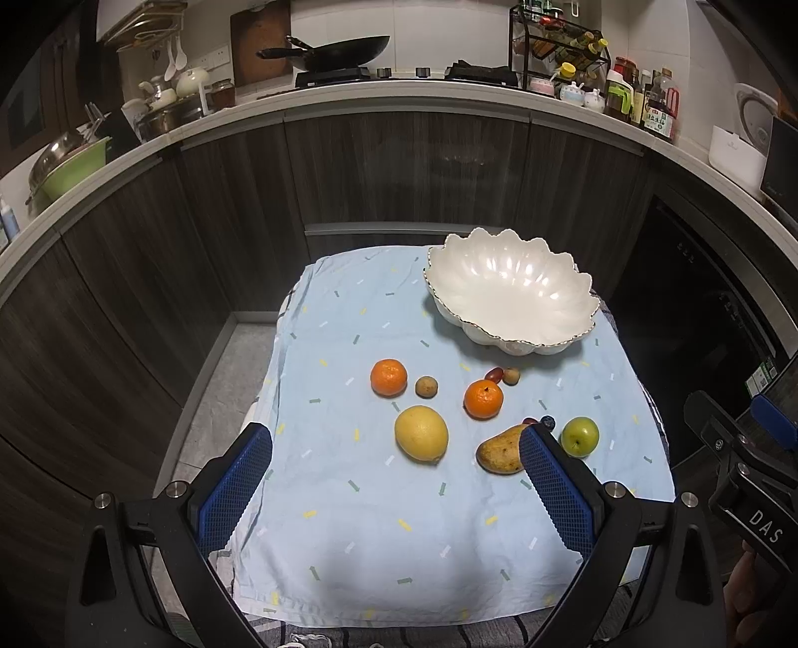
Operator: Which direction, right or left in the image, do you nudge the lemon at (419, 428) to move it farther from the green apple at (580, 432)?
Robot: left
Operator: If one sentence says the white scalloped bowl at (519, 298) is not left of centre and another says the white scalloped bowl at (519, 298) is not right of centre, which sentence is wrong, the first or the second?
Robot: the second
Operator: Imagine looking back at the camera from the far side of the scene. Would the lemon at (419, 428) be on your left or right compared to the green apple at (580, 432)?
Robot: right
